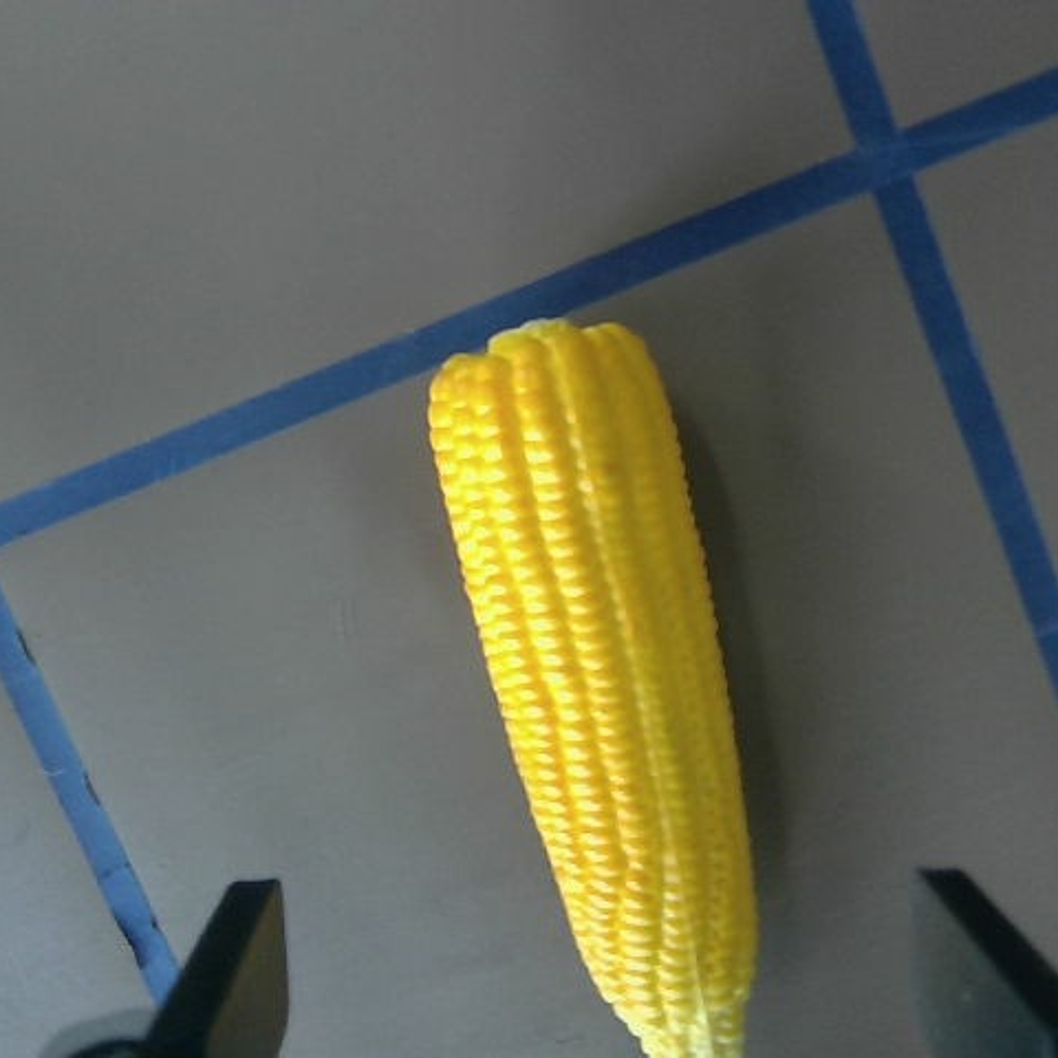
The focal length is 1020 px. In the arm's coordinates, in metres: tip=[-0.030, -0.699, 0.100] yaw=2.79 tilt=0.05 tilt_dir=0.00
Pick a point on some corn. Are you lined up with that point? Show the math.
Corn: at (554, 439)
Going straight down, the gripper lands at: (580, 769)
Offset right in the picture ≈ -0.006 m
Offset up in the picture ≈ 0.070 m
Picture right, in the arm's axes = (cos(yaw), sin(yaw)) = (cos(2.79), sin(2.79)) = (-0.939, 0.344)
Picture up, in the arm's axes = (-sin(yaw), cos(yaw)) = (-0.344, -0.939)
Move = offset right × picture right + offset up × picture up = -0.006 × (-0.939, 0.344) + 0.070 × (-0.344, -0.939) = (-0.018, -0.068) m
New position = tip + move = (-0.030, -0.699) + (-0.018, -0.068) = (-0.048, -0.767) m
Length of the move = √((-0.018)² + (-0.068)²) = 0.070 m
Lined up (within 0.02 m)? 0.070 ≥ 0.02, so no
